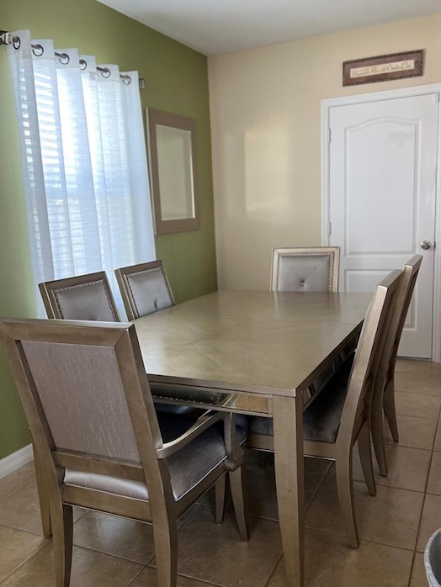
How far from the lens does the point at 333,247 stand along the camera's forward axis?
329 cm

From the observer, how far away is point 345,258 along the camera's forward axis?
4390 mm

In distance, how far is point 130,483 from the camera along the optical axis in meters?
1.53

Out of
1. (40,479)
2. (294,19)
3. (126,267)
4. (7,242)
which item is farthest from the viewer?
(294,19)

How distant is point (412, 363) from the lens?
4147 millimetres

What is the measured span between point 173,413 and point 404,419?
63.0 inches

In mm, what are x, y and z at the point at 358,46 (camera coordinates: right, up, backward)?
(1030, 1848, -4062)

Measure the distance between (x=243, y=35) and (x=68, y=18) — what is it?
150cm

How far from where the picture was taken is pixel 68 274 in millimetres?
2923

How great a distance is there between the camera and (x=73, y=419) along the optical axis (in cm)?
151

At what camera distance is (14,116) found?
2.70 meters

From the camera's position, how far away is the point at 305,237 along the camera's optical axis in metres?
4.49

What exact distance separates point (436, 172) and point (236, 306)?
2.07 meters

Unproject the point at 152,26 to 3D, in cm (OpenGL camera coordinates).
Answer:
(-48, 187, -379)

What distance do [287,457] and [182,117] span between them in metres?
3.25

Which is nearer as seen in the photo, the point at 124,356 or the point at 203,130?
the point at 124,356

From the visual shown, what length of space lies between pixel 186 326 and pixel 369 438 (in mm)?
929

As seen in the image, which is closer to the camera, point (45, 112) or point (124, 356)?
point (124, 356)

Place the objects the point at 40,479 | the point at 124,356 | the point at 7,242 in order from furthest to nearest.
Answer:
the point at 7,242 > the point at 40,479 > the point at 124,356

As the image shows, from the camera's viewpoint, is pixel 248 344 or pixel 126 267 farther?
pixel 126 267

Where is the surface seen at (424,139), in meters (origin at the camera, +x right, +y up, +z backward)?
(1.50, 1.14, -3.98)

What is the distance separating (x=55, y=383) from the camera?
1476 mm

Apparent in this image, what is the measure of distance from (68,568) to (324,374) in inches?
42.4
